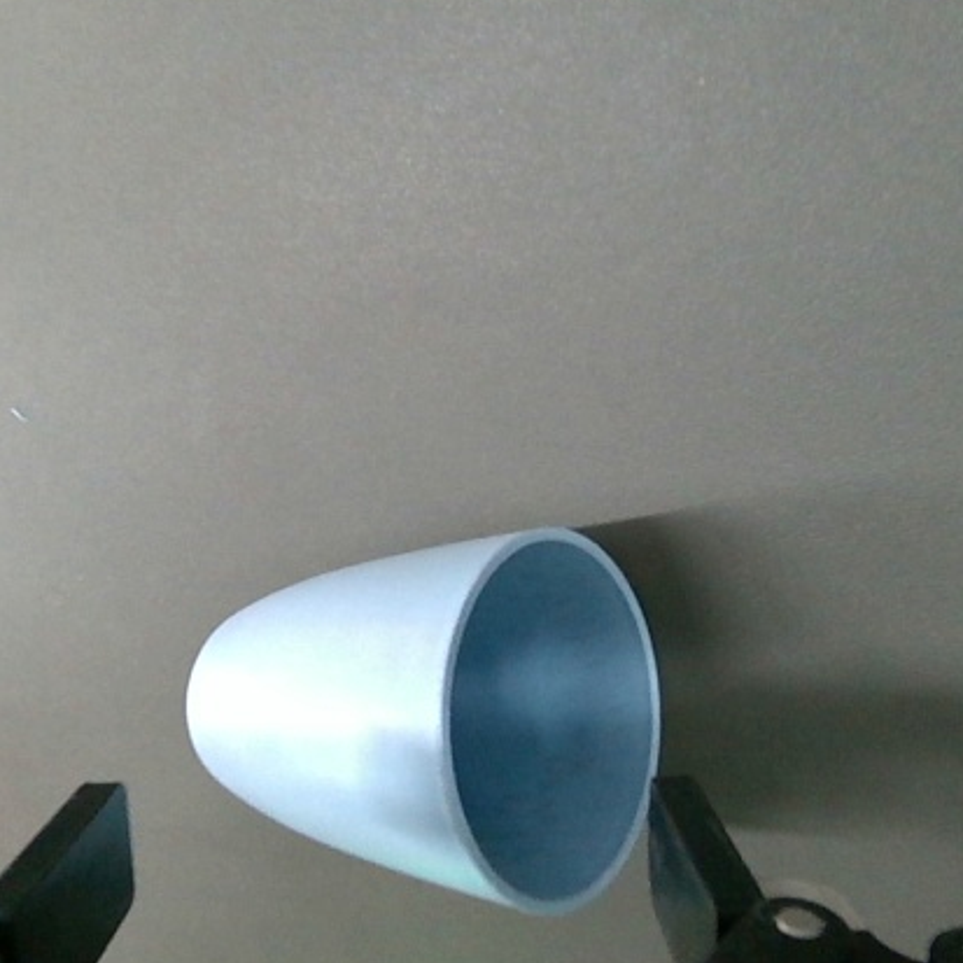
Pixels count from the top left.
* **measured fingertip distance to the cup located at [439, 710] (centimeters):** 3
